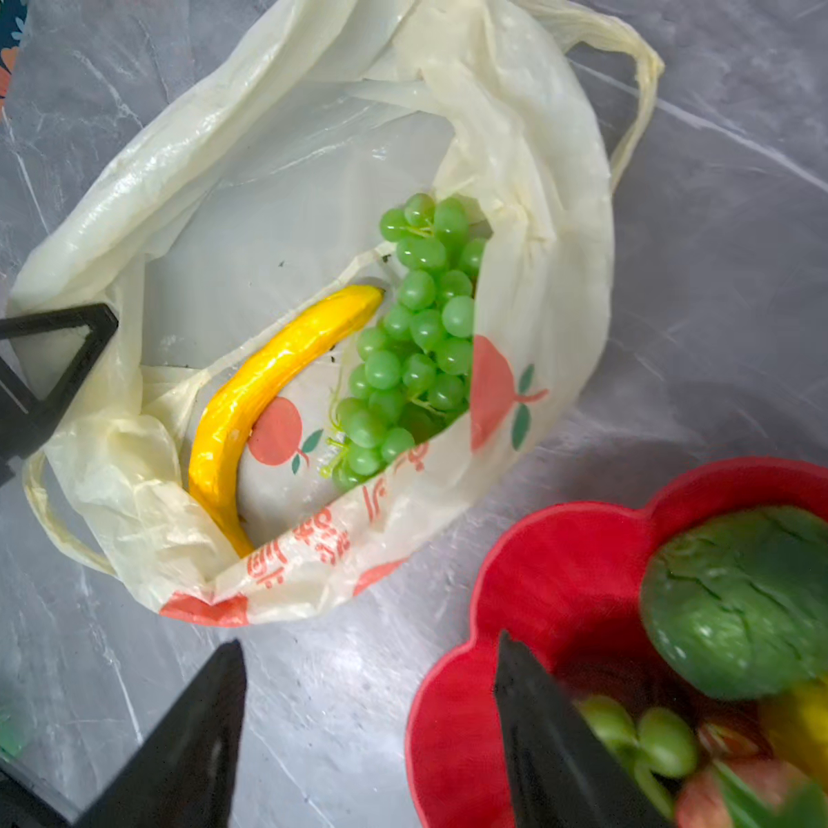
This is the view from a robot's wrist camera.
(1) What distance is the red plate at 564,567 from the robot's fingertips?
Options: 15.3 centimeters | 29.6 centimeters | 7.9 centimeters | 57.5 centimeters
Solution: 15.3 centimeters
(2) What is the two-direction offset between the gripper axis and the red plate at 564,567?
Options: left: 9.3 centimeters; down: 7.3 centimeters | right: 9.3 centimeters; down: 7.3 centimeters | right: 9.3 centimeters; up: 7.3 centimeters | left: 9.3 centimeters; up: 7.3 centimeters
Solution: right: 9.3 centimeters; down: 7.3 centimeters
